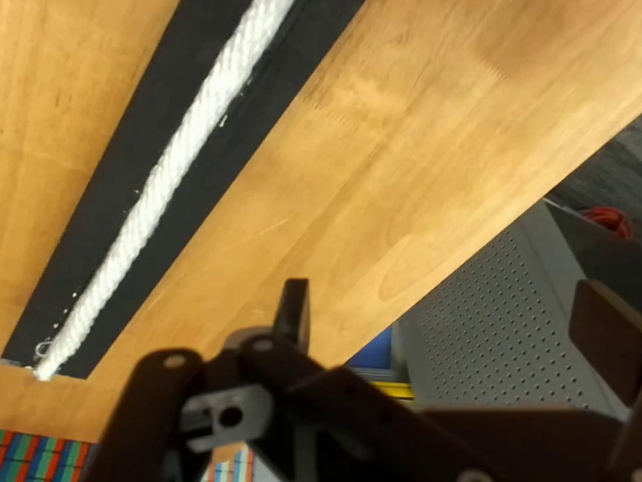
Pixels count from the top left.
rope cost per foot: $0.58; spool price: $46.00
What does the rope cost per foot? The rope costs $0.58 per foot.
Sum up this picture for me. A white rope lies along a black strip on a wooden surface, with a dark robot gripper in the foreground.
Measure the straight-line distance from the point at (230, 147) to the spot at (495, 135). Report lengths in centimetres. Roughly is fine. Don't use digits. nineteen centimetres
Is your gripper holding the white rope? No, the rope is lying on the black strip, away from my gripper.
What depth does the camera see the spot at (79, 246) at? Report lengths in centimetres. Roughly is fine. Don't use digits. thirty-three centimetres
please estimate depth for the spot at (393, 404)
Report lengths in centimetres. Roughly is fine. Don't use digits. nine centimetres
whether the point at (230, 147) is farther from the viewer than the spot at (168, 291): no
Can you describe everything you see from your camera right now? I'm looking at a light wooden surface with a black strip across it, and a thick white twisted rope lies along the strip. My dark gripper is in the foreground at the bottom of the view. Beyond the edge of the wood there's a grey perforated panel, something red, and some blue and yellow items, with rows of colourful objects in the bottom left corner.
